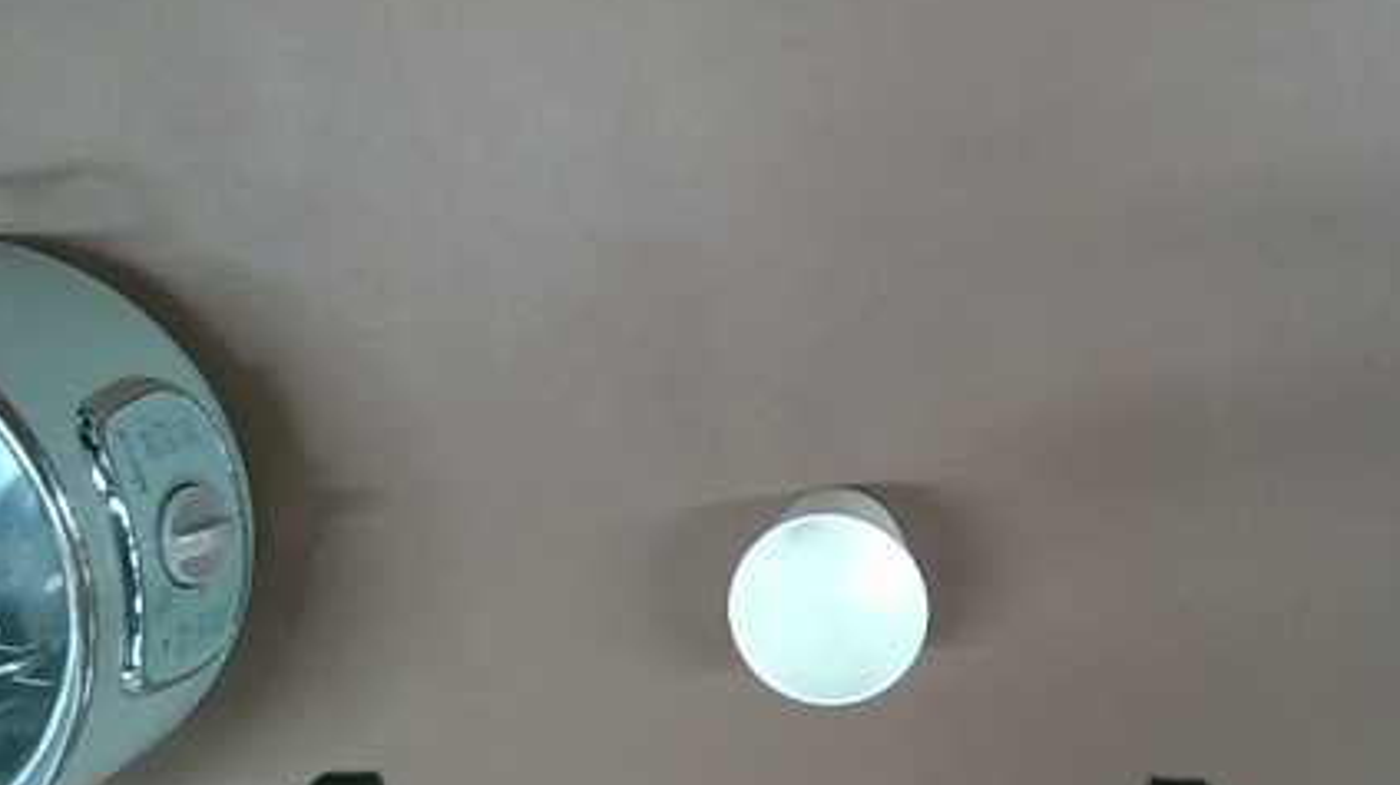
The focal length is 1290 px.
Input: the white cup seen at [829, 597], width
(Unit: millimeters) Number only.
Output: 79
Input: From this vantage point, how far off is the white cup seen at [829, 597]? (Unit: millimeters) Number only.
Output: 490
